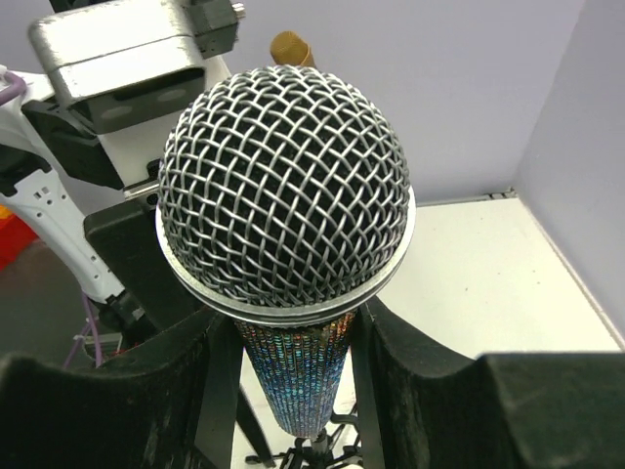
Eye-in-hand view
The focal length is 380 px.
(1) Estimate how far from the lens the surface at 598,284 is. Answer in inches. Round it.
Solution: about 26 in
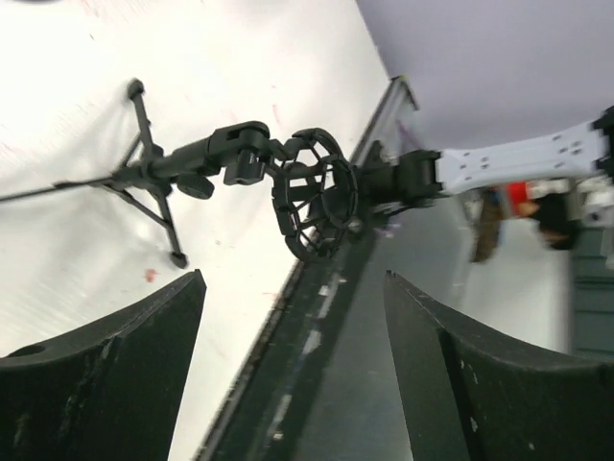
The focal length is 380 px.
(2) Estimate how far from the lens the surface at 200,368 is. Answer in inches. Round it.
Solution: about 16 in
